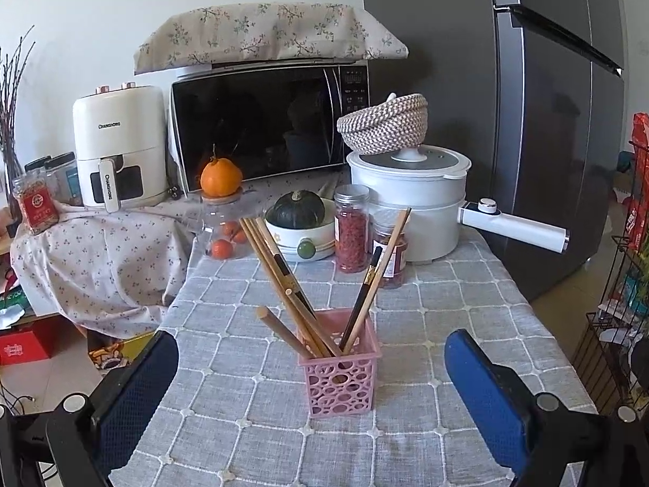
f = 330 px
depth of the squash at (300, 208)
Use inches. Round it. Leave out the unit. 24
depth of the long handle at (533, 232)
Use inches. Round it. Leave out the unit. 18
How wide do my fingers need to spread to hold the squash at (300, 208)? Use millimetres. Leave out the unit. 108
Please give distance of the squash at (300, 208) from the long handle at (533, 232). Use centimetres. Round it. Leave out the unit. 43
